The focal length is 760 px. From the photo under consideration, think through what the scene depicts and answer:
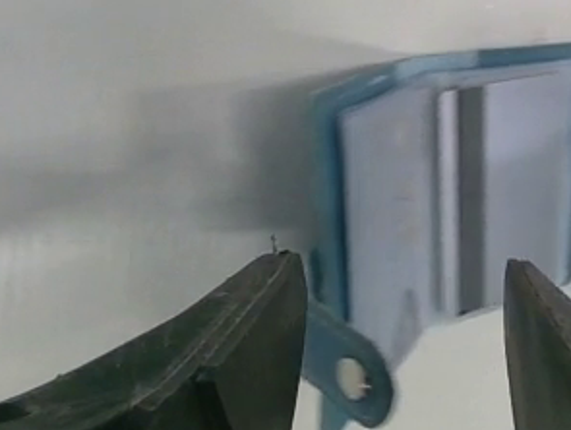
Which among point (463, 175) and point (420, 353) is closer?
point (463, 175)

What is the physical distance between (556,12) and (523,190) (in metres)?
0.068

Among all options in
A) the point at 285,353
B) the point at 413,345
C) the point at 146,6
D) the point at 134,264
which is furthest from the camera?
the point at 413,345

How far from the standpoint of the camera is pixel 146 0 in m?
0.207

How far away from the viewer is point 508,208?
26.9 centimetres

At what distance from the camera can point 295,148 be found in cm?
23.8

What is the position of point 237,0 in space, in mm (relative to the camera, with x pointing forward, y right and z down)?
(216, -13, -60)

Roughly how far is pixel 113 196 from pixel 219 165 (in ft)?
0.101

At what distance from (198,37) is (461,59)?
91mm

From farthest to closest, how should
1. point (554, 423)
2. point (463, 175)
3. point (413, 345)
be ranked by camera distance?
point (413, 345) → point (463, 175) → point (554, 423)

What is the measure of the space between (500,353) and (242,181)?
143 millimetres

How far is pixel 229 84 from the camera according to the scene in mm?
223

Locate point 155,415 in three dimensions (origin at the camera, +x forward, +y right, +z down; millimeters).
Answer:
(76, -12, 19)

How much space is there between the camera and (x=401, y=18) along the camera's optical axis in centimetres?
24.0

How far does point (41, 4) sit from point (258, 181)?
0.077 metres

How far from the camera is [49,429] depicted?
6.8cm

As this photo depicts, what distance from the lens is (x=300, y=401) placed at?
270mm

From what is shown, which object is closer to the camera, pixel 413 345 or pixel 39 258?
pixel 39 258

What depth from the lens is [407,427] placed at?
0.297 meters

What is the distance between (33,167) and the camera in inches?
8.20

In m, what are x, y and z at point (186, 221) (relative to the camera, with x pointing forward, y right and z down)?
(0.231, -0.028, 0.002)

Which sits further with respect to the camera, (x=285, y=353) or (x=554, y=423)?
(x=285, y=353)

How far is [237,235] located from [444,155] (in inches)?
2.87
